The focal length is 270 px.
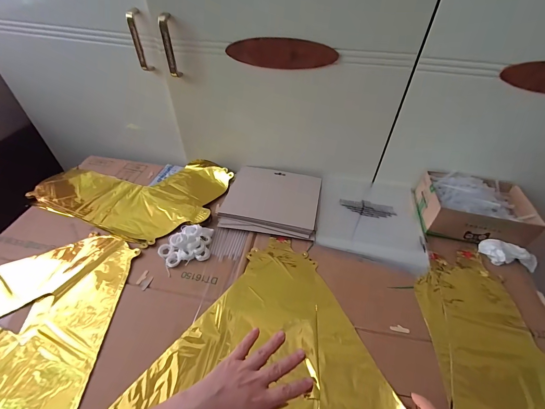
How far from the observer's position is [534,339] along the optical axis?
1.347 ft

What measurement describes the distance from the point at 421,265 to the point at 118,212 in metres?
0.606

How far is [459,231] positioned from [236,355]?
1.517ft

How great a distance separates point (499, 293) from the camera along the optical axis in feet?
1.487

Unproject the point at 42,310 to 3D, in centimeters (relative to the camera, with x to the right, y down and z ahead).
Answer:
(-35.4, 16.4, 42.2)

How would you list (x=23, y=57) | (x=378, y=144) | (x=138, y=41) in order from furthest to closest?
(x=23, y=57) > (x=378, y=144) > (x=138, y=41)

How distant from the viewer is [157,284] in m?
0.461

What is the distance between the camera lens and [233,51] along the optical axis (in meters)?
0.499

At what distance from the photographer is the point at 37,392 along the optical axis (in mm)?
354

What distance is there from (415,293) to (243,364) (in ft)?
0.988

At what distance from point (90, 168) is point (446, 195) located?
2.670ft

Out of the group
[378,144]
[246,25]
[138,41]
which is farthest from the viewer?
[378,144]

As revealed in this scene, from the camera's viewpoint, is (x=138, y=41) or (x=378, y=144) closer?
(x=138, y=41)

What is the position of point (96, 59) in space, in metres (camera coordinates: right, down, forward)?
(-0.644, -0.529, 0.999)

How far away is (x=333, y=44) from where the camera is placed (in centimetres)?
68.6

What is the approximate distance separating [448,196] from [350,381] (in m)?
0.392

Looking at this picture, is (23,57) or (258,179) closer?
(258,179)

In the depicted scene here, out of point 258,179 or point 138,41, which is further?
point 258,179

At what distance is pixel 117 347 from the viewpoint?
39.0cm

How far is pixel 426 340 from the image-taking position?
40.3 centimetres

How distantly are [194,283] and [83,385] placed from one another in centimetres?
18.7

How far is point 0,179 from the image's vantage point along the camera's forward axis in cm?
64.3

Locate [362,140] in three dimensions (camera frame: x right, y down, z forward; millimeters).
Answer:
(230, -164, 702)
